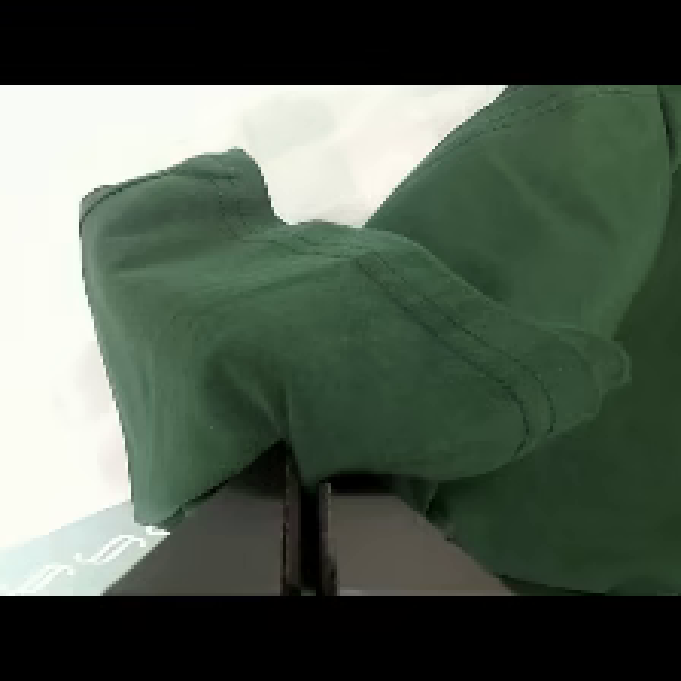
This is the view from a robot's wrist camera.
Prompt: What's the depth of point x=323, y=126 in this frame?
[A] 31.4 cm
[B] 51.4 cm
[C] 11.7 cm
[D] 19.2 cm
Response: [A]

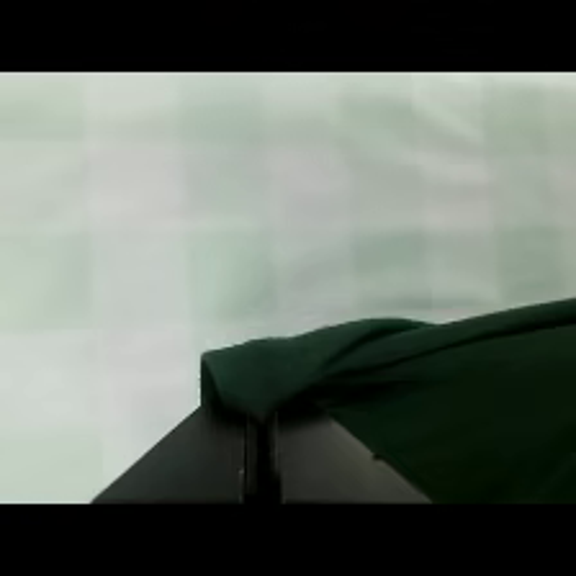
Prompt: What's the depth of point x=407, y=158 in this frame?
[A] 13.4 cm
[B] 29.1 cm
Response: [B]

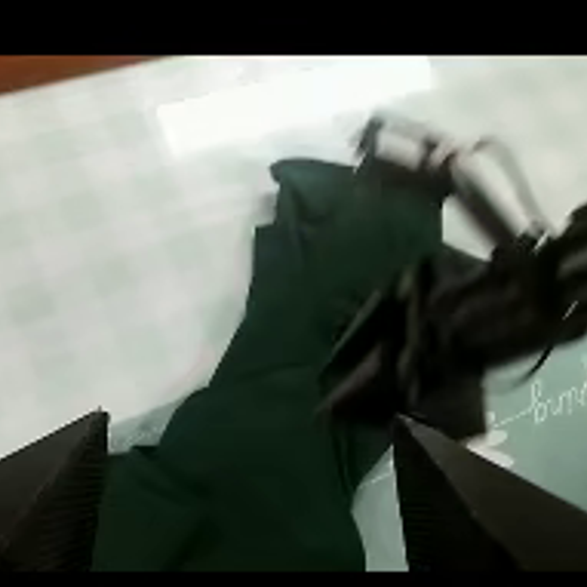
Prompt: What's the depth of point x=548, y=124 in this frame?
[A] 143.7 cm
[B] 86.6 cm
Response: [B]

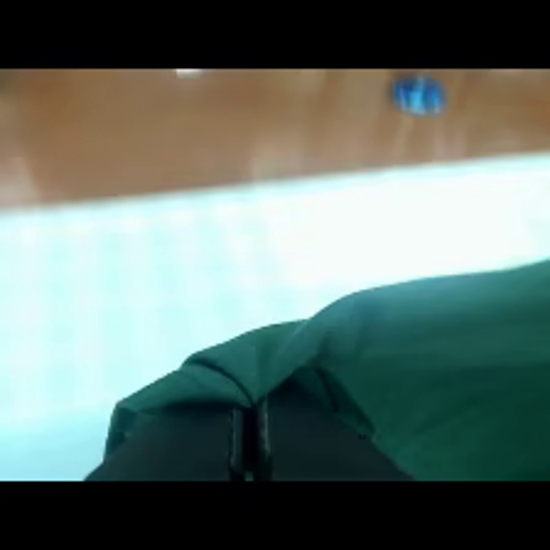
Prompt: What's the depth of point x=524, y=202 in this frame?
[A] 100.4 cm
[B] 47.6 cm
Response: [A]

